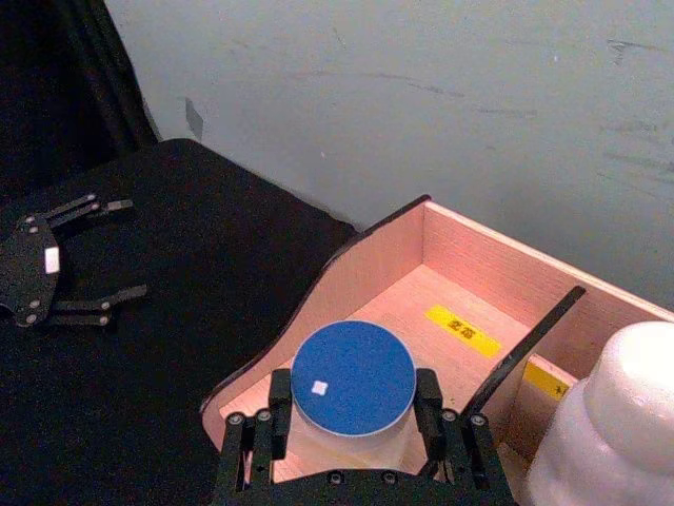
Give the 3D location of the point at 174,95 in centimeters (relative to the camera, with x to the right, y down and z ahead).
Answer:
(-27.6, -27.2, 71.0)

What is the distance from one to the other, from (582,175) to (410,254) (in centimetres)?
12.2

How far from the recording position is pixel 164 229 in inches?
21.02

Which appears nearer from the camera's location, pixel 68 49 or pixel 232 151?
pixel 232 151

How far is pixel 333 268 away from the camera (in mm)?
245

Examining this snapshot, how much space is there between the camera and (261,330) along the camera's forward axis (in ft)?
1.267

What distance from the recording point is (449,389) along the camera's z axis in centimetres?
23.0

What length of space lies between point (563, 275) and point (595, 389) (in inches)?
4.20

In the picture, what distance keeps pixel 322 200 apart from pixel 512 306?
317 millimetres

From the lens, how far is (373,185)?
43.5 centimetres

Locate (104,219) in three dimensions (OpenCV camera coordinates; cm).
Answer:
(-17.3, -2.5, 31.0)

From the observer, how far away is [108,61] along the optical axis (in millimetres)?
756

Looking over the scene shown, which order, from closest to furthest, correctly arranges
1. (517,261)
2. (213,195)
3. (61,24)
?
1. (517,261)
2. (213,195)
3. (61,24)

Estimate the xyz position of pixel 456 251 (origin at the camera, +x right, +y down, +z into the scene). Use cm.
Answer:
(8.0, -0.1, 27.2)

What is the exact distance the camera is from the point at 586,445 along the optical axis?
0.415 feet

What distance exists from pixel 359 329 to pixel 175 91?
677 millimetres

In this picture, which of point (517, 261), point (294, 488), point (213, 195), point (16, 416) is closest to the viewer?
point (294, 488)

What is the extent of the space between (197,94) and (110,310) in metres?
0.471

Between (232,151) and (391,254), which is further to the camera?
(232,151)

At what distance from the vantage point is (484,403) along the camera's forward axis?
0.578ft

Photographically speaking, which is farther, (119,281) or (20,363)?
(119,281)

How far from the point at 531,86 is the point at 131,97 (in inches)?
31.16

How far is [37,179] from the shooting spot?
0.788 m
